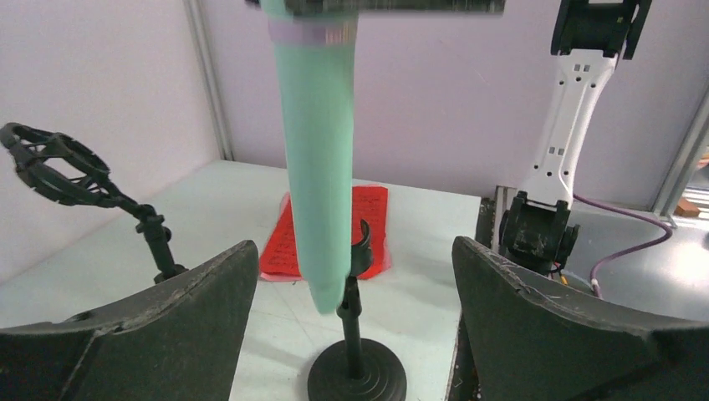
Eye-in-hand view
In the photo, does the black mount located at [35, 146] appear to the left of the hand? Yes
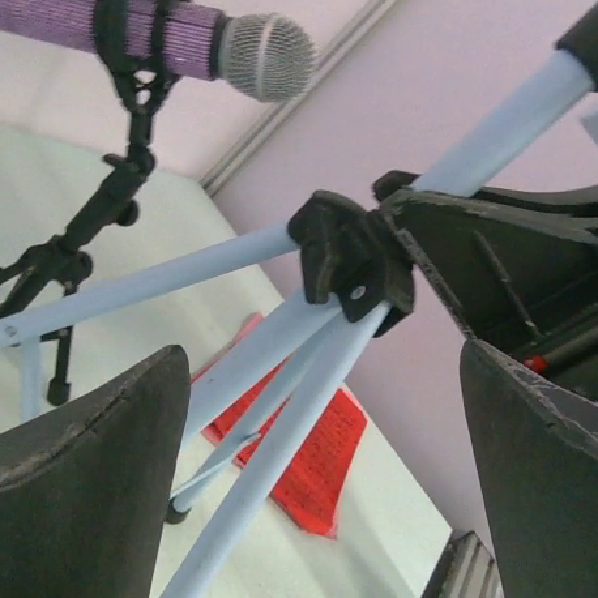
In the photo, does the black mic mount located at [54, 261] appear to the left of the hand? Yes
